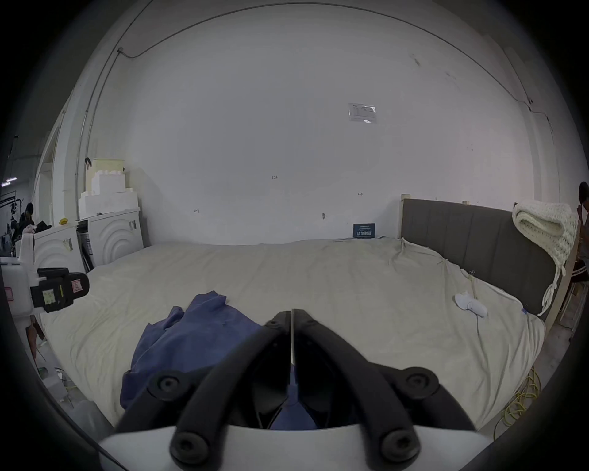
What is the depth value of the surface at (424, 359)? Answer: About 242 millimeters.
Estimate how far the surface at (435, 171) lies from the surface at (424, 359) in the physical scene. Answer: About 1487 millimeters.
How far is the surface at (160, 135) from where the picture was taken? Answer: About 1075 millimeters.
Straight-line distance, the surface at (175, 176) to the surface at (299, 273)? Answer: About 1280 millimeters.
What's the z-distance of the surface at (175, 176) from the camera? Answer: About 1167 millimeters.
Can you tell how far the surface at (340, 228) is from the camera? Answer: About 1233 millimeters.
Tell me how far into the scene the surface at (435, 171) sits, measured from the camera. Answer: About 1092 millimeters.
